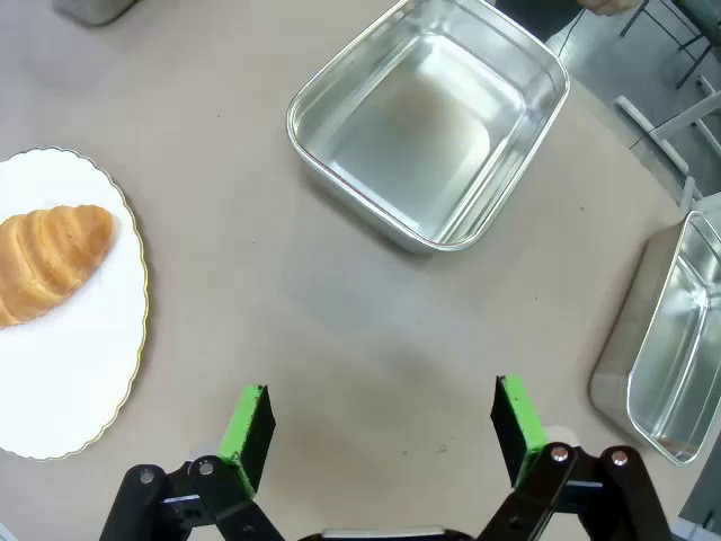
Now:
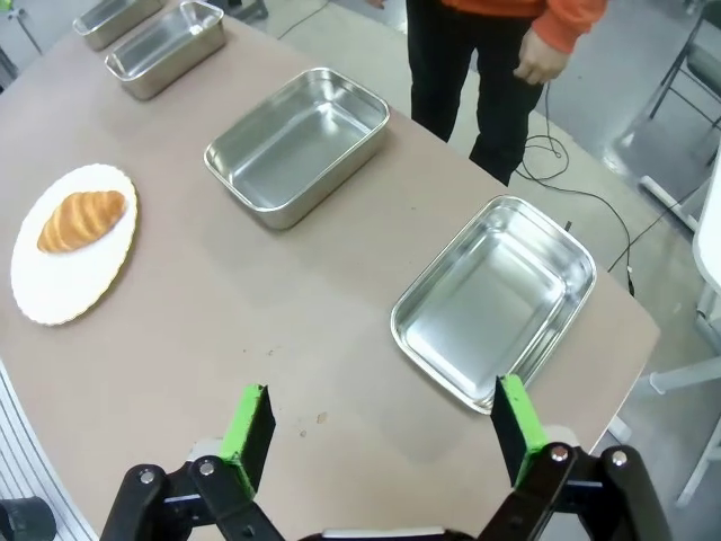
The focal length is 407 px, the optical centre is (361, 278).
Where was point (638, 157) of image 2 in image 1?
[610, 74]
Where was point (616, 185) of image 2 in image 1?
[594, 103]
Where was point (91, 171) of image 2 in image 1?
[32, 169]
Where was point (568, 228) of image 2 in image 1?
hidden
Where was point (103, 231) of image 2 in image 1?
[80, 284]
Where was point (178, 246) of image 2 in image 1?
[240, 295]
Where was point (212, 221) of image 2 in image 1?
[294, 243]
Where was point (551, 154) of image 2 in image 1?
hidden
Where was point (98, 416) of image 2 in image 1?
out of view
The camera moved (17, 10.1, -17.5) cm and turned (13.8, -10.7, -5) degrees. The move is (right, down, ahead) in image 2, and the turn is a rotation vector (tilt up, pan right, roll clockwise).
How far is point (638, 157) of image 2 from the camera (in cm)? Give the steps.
Match in image 1: (610, 74)
Lens distortion: too large to triangulate
Depth ~ 152.9 cm
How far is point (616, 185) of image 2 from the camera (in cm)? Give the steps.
Match in image 1: (594, 103)
Lens distortion: too large to triangulate
Depth ~ 147.3 cm
